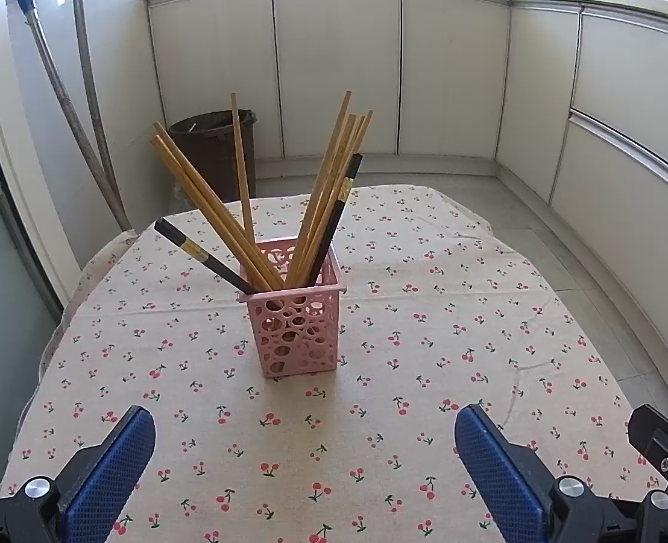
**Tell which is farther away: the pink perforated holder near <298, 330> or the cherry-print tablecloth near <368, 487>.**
the pink perforated holder

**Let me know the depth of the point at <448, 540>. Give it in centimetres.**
19.9 centimetres

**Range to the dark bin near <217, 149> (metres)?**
0.926 metres

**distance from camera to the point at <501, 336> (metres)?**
0.356 metres

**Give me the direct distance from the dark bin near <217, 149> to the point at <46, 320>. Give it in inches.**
26.6 inches

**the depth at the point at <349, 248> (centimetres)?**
46.8 centimetres

